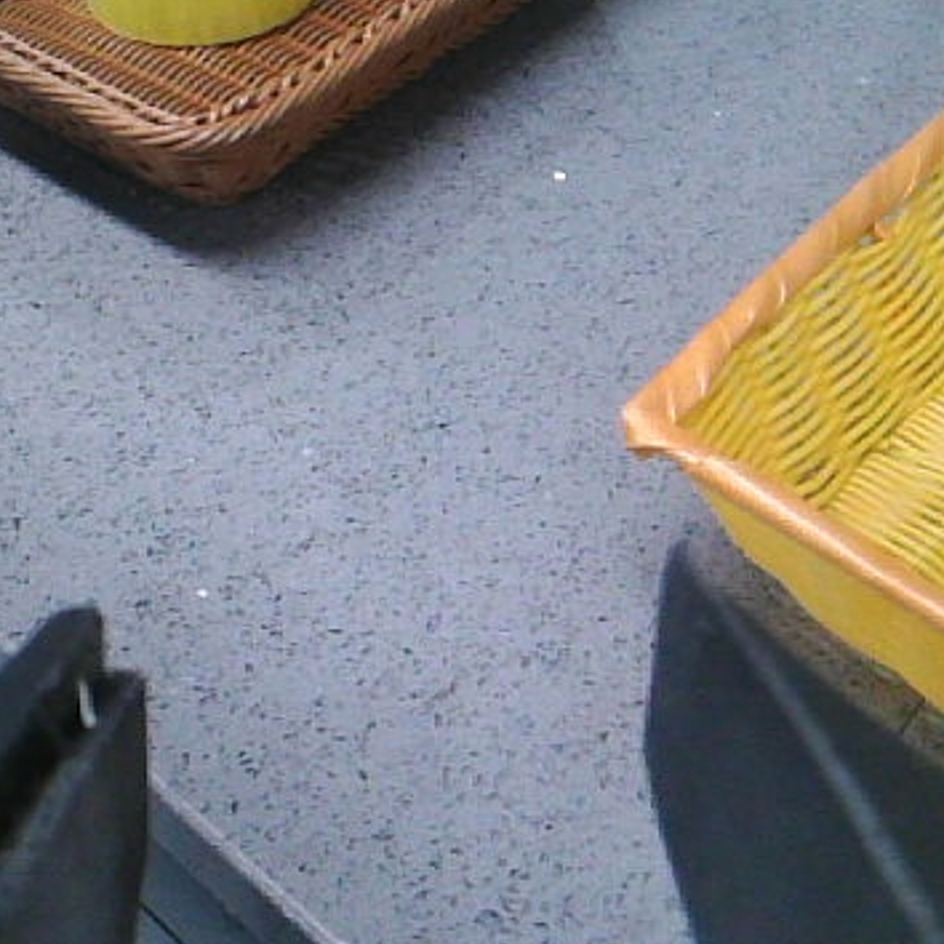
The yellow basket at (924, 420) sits 352 millimetres from the gripper's fingertips.
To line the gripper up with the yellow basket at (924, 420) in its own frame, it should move 174 millimetres right and 102 millimetres down.
